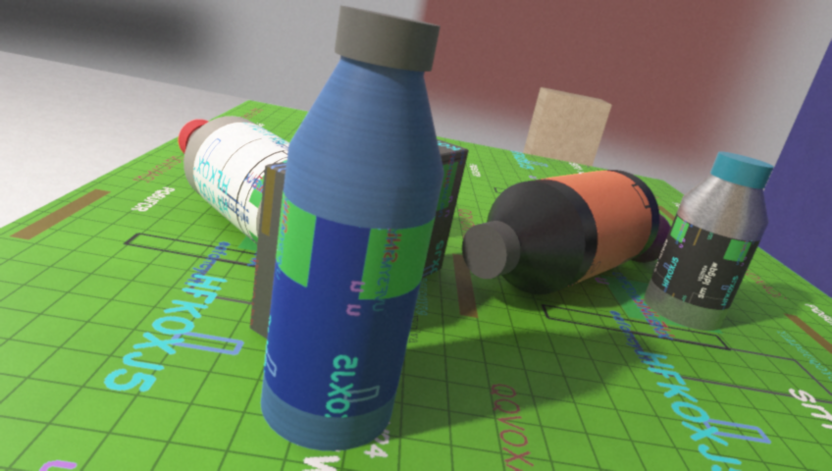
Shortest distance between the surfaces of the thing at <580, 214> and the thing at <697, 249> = 0.6 inches
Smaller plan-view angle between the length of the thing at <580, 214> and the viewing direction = 40 deg
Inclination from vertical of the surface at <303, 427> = 0 deg
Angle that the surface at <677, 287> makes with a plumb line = 0 deg
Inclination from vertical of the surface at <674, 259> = 0 deg
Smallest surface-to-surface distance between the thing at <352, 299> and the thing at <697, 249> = 8.1 inches
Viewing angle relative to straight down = 68 deg
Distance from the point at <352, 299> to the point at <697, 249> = 9.6 inches
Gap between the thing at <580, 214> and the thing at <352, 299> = 3.6 inches
